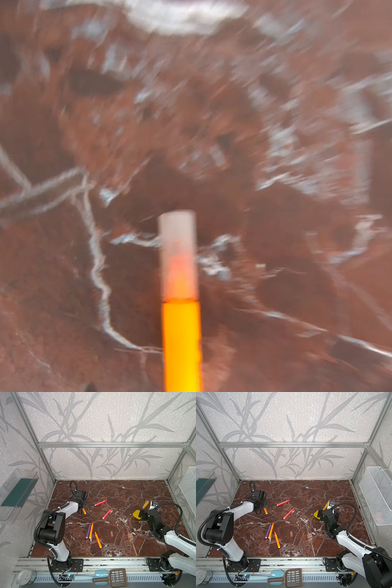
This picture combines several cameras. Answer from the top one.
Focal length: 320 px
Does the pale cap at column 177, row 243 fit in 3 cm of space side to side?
yep

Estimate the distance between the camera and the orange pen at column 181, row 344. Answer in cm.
12.9 cm

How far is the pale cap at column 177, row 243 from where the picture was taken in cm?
13.6 cm

